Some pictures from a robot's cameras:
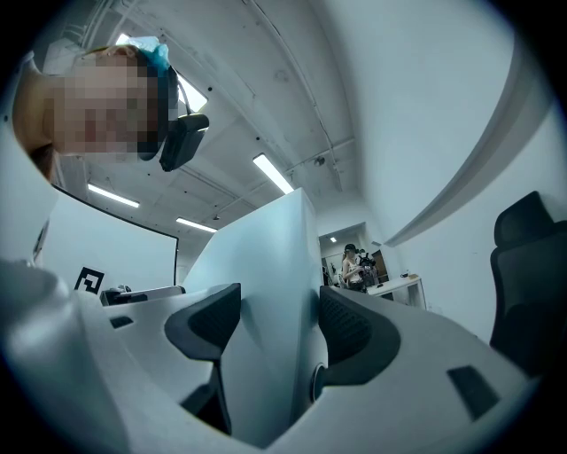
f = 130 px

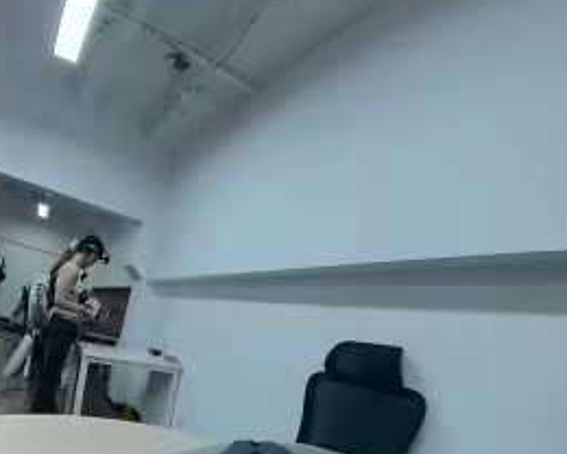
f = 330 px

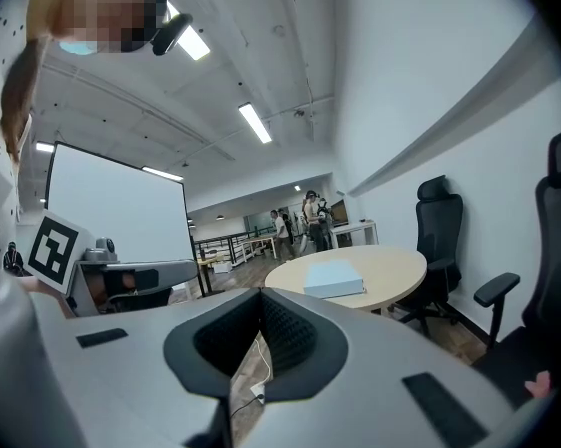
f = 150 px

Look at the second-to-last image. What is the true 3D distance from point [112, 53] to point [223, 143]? ~1.26 m
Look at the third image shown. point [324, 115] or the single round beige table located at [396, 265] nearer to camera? The single round beige table located at [396, 265]
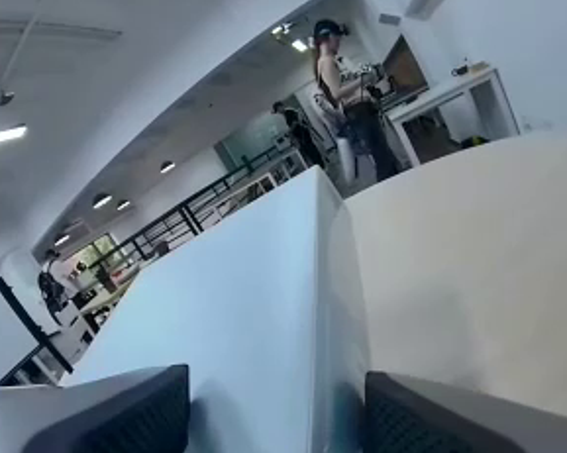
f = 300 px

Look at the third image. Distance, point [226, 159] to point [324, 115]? ~3.16 m
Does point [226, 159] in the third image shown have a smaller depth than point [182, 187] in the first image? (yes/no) No
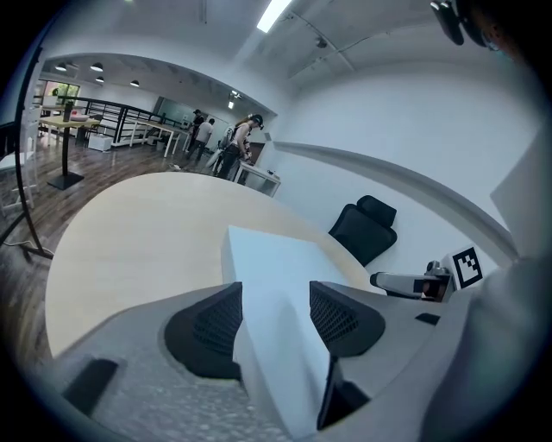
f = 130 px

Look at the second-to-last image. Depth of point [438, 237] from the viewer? ~0.39 m
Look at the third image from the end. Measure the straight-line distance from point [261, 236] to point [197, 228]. ~2.68 m
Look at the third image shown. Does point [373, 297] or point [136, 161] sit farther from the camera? Point [136, 161]
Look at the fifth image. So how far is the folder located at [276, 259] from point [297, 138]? ~2.32 m
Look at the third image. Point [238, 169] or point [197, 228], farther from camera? Point [197, 228]
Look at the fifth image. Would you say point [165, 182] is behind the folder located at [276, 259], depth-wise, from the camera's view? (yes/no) Yes
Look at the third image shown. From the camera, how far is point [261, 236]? ~5.26 m
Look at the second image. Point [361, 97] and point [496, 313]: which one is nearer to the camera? Point [496, 313]
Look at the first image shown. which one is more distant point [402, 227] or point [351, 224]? Point [351, 224]
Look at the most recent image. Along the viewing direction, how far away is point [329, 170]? ~1.52 m
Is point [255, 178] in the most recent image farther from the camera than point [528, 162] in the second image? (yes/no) Yes
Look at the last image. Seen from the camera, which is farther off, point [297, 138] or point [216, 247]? Point [297, 138]
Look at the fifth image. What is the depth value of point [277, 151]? ~2.85 m
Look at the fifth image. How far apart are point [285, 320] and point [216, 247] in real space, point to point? ~0.20 m
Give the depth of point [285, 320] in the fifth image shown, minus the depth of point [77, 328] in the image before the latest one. -1.73 m
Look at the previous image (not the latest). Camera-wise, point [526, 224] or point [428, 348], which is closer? Point [428, 348]
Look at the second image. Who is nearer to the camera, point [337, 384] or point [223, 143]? Point [337, 384]
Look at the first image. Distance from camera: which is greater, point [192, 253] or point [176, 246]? Point [192, 253]
